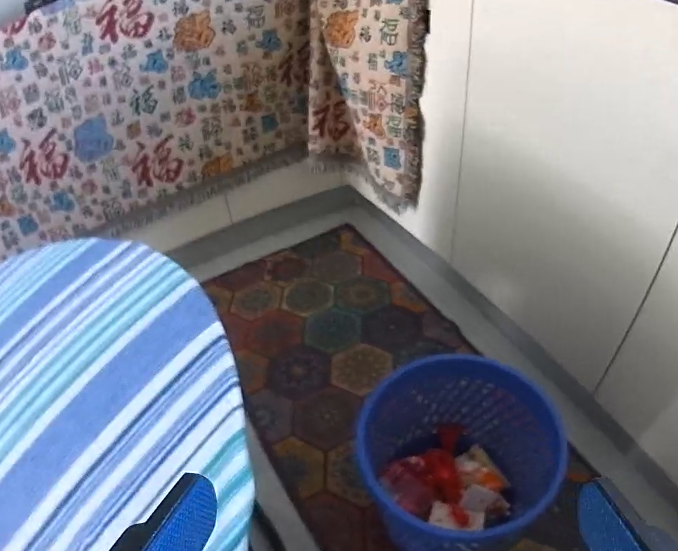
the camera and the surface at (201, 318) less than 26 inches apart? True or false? true
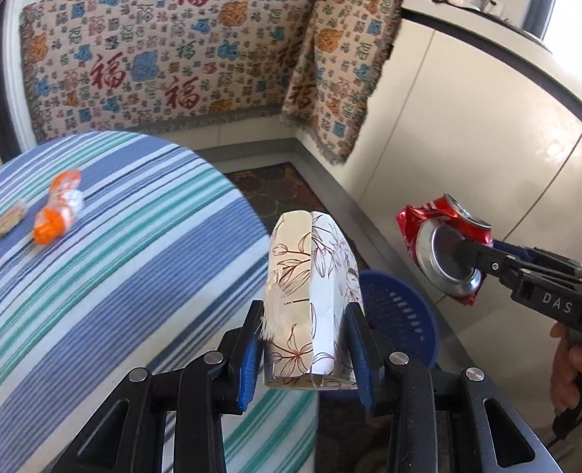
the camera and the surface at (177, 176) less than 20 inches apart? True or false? true
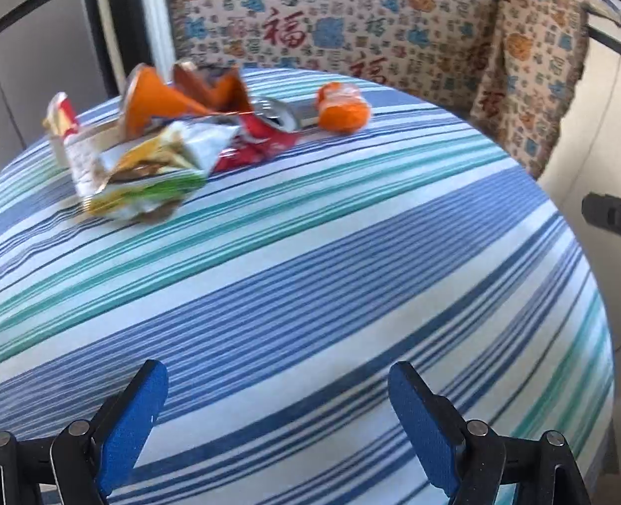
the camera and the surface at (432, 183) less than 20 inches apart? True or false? true
